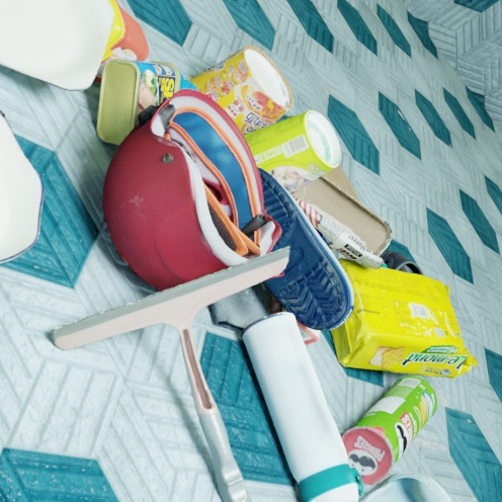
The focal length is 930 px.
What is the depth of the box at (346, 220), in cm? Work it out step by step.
Edges: (312, 180), (381, 263)
Physical size across the line of sight ≈ 14.8 cm
Size in pixels = √((381 - 312)² + (263 - 180)²) = 108 px
Distance from the camera = focal length × physical size / size in pixels = 930 × 14.8 / 108 = 127.4 cm
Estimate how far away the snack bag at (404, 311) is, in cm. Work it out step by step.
Edges: (330, 332), (460, 332)
Physical size across the line of sight ≈ 18.7 cm
Size in pixels = 460 - 330 = 130 px
Distance from the camera = focal length × physical size / size in pixels = 930 × 18.7 / 130 = 133.8 cm
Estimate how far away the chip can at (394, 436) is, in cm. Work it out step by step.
Edges: (353, 466), (432, 387)
Physical size across the line of sight ≈ 14.6 cm
Size in pixels = √((432 - 353)² + (466 - 387)²) = 112 px
Distance from the camera = focal length × physical size / size in pixels = 930 × 14.6 / 112 = 121.2 cm
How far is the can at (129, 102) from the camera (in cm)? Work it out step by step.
Edges: (99, 87), (190, 87)
Physical size across the line of sight ≈ 10.7 cm
Size in pixels = 190 - 99 = 91 px
Distance from the camera = focal length × physical size / size in pixels = 930 × 10.7 / 91 = 109.4 cm
